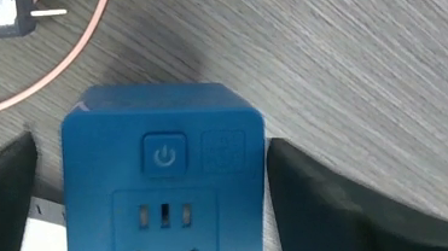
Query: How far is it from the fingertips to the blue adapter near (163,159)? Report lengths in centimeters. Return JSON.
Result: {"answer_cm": 3.0}
